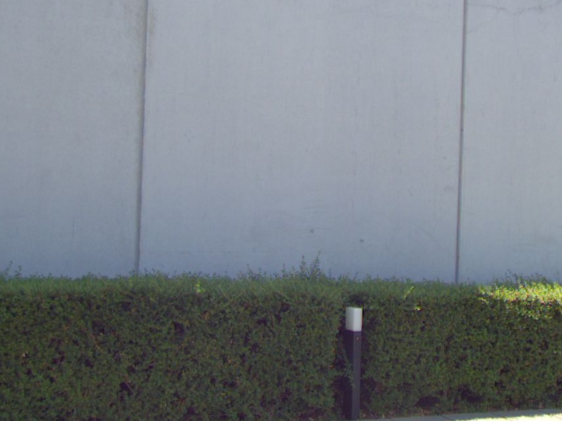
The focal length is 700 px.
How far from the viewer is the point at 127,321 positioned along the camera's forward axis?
4.15 meters

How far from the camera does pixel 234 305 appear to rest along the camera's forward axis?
4.42m

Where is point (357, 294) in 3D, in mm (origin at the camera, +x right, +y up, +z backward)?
(527, -562, -4820)

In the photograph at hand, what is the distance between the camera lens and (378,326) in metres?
4.74

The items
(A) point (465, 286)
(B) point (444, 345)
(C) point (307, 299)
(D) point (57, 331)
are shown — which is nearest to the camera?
(D) point (57, 331)

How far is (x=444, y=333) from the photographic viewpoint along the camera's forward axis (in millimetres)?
4914

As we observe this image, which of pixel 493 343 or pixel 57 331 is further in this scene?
pixel 493 343

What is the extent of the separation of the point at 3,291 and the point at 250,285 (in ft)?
5.60

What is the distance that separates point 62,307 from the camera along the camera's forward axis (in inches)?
157

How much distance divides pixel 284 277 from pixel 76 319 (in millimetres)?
1402

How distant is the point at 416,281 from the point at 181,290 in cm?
188

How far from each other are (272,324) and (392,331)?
87 cm

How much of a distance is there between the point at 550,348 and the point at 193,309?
2.69 meters

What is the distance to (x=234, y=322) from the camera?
14.3 ft

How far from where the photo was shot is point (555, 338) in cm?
525

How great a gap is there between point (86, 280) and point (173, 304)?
799mm

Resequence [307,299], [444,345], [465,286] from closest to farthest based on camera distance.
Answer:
[307,299], [444,345], [465,286]

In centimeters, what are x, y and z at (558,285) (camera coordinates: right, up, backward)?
(219, -57, -554)

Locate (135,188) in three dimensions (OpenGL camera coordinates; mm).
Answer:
(-1140, 163, -5391)

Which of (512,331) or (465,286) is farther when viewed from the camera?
(465,286)

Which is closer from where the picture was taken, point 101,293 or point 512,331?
point 101,293

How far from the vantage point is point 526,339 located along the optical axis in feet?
16.9

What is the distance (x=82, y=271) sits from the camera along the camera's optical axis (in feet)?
17.1
